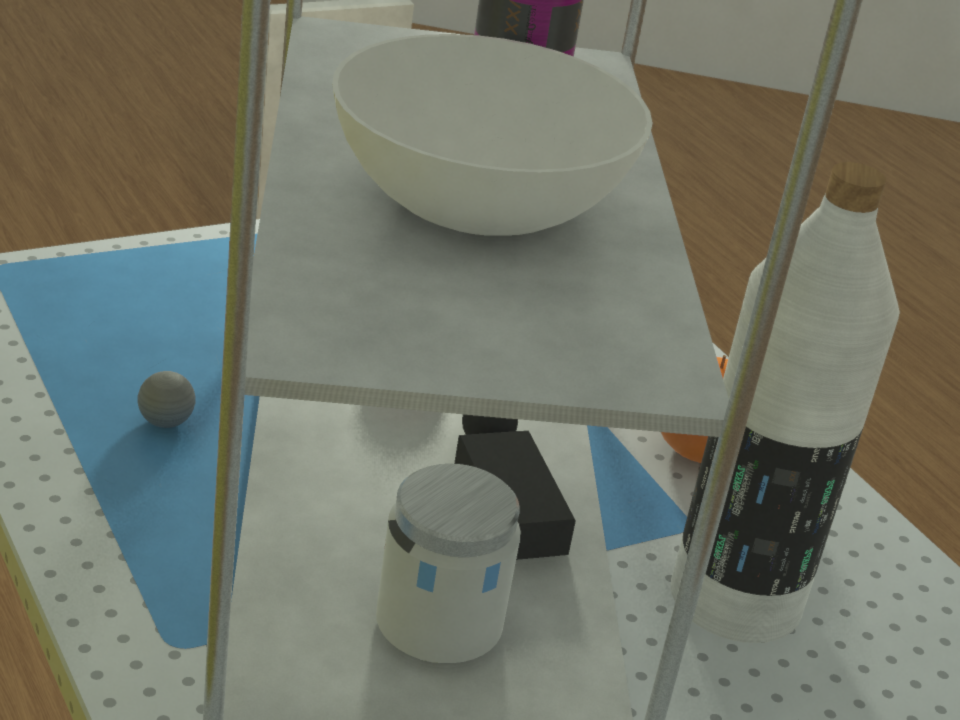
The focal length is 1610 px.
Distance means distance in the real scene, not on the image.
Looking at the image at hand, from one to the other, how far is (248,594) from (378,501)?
128 mm

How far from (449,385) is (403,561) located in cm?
18.7

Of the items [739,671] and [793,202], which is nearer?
[793,202]

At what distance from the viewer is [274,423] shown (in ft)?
3.716

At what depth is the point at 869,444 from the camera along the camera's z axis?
2743 mm

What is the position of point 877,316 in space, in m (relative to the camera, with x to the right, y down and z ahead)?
(0.223, -0.024, 0.903)

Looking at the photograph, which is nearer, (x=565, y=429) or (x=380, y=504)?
(x=380, y=504)

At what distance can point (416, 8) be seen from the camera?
405.2 cm

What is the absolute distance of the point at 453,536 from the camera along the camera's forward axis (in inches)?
35.44

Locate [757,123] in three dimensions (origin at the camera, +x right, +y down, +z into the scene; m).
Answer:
(0.661, -0.564, 3.830)

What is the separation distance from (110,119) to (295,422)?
2.409 m

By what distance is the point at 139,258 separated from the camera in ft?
4.315

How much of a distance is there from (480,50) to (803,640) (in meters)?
0.425

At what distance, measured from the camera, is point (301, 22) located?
1119 mm

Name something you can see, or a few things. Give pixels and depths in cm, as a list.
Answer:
- box (530,486): 106.0 cm
- jar (448,563): 90.7 cm

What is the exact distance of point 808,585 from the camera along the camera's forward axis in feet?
3.339

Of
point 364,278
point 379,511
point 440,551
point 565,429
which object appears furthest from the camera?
point 565,429

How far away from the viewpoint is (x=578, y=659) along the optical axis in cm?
97.3
